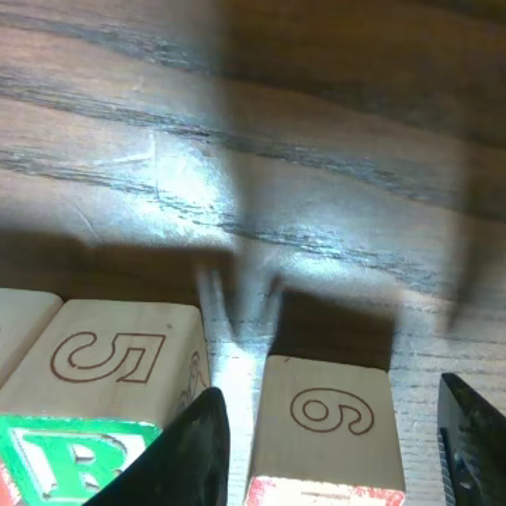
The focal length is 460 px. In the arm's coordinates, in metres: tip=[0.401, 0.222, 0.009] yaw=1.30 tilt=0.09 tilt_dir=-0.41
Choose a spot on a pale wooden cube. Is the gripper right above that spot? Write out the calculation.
Pale wooden cube: at (325, 450)
Spot straight below the gripper: (317, 418)
Gap right in the image: about 0.002 m
Gap up in the image: about 0.001 m
Image right, in the arm's axes = (cos(yaw), sin(yaw)) = (cos(1.30), sin(1.30)) = (0.267, 0.964)
Image up, in the arm's axes = (-sin(yaw), cos(yaw)) = (-0.964, 0.267)
Move = gap right * image right + gap up * image up = 0.002 * (0.267, 0.964) + 0.001 * (-0.964, 0.267) = (0.000, 0.002) m
New position = tip + move = (0.401, 0.222) + (0.000, 0.002) = (0.401, 0.224) m
Distance to move = sqrt(0.000^2 + 0.002^2) = 0.002 m
Lined up (within 0.02 m)? 0.002 < 0.02, so yes
